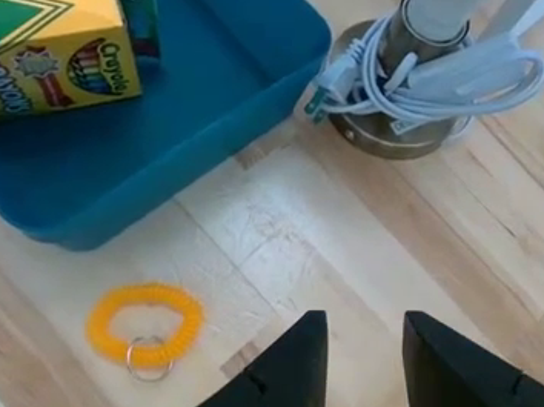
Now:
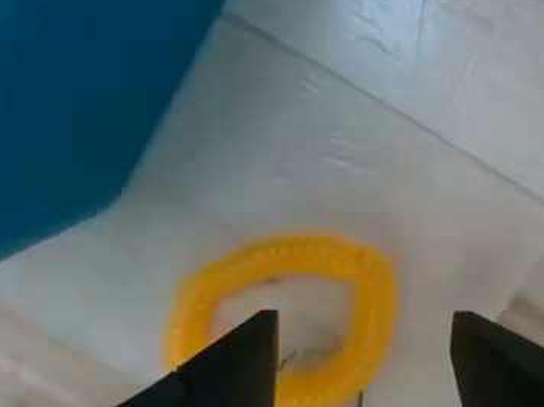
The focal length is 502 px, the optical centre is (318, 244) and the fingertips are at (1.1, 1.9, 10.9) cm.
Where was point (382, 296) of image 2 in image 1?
[195, 324]
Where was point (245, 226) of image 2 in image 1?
[148, 278]
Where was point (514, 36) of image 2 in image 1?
[277, 246]
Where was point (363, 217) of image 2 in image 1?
[200, 291]
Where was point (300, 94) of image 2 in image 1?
[193, 239]
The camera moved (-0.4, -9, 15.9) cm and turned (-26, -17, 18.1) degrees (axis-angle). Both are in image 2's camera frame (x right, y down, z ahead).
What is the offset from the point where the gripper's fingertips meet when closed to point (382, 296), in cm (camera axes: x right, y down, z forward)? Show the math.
Same point in image 1: (195, 324)
Lens distortion: small
Without the rotation = (195, 324) rotated by (26, 17, -18.1) degrees = (340, 105)
Parallax in y = 105 - 296 = -191 px
Pixels from centre = 105 - 244 = -139 px
Depth = (focal length × move down - pixels from centre × move ahead) / parallax = (502 × (-9) - (-139) × 15.9) / (-191) = (-4518 - (-2210.1)) / (-191) = -2307.9 / (-191) = 12.1 cm
Right of the camera = (x - centre x) × depth / focal length = (382 - 318) × 12.1 / 502 = 1.5 cm
Down from the camera = (y - centre y) × depth / focal length = (296 - 244) × 12.1 / 502 = 1.3 cm
Offset = (right, down, depth) - fingertips = (1.5, 1.3, 12.1) - (1.1, 1.9, 10.9) = (0.4, -0.6, 1.2) cm
Between the fingers? maybe
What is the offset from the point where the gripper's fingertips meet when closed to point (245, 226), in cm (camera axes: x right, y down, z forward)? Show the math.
Same point in image 1: (148, 278)
Lens distortion: small
Without the rotation = (148, 278) rotated by (26, 17, -18.1) degrees = (280, 76)
Parallax in y = 76 - 226 = -150 px
Pixels from centre = 76 - 244 = -168 px
Depth = (focal length × move down - pixels from centre × move ahead) / parallax = (502 × (-9) - (-168) × 15.9) / (-150) = (-4518 - (-2671.2)) / (-150) = -1846.8 / (-150) = 12.3 cm
Right of the camera = (x - centre x) × depth / focal length = (245 - 318) × 12.3 / 502 = -1.8 cm
Down from the camera = (y - centre y) × depth / focal length = (226 - 244) × 12.3 / 502 = -0.4 cm
Offset = (right, down, depth) - fingertips = (-1.8, -0.4, 12.3) - (1.1, 1.9, 10.9) = (-2.9, -2.3, 1.4) cm
Between the fingers? no
